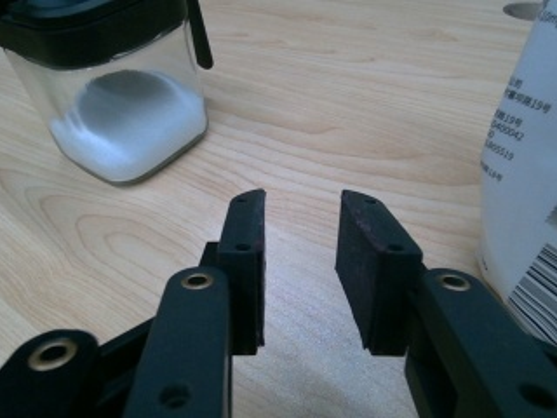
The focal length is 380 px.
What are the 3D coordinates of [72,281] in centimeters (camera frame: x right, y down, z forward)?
(-8.7, 3.0, 15.7)

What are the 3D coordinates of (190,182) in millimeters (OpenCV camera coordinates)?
(-46, -14, 199)

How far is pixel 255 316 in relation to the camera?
77mm

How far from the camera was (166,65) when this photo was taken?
183 millimetres

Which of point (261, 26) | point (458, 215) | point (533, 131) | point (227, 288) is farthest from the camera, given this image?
point (261, 26)

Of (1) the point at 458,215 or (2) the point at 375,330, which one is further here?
(1) the point at 458,215

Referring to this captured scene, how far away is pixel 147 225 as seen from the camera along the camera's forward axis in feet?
0.585

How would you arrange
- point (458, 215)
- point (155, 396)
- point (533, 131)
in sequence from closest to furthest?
point (155, 396), point (533, 131), point (458, 215)

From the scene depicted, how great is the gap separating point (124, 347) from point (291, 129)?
18.3 cm

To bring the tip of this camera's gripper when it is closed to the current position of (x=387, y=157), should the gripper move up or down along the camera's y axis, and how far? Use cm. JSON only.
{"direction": "up", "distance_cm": 3.4}

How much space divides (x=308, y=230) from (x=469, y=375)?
0.120 meters

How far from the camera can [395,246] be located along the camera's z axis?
0.254ft

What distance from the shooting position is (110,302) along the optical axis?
0.150 meters

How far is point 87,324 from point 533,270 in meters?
0.153

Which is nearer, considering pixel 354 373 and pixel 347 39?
pixel 354 373

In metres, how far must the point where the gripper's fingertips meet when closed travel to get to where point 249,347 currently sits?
0.042

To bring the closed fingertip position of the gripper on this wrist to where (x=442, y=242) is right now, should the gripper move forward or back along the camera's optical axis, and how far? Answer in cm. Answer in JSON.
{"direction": "forward", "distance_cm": 5.2}

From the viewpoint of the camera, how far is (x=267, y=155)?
0.212m

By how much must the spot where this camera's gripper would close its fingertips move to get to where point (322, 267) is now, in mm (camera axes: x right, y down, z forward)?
(12, 18, 45)

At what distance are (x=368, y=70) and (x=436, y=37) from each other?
0.085 metres

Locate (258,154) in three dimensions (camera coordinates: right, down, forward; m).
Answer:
(-0.011, -0.031, 0.214)

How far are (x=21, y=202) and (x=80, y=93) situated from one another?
71mm

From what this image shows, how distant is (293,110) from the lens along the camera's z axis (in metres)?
0.243

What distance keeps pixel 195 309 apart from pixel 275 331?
0.268 feet

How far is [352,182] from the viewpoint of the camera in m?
0.194

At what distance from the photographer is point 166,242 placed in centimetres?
17.0

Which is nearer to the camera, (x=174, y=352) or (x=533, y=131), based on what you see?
(x=174, y=352)
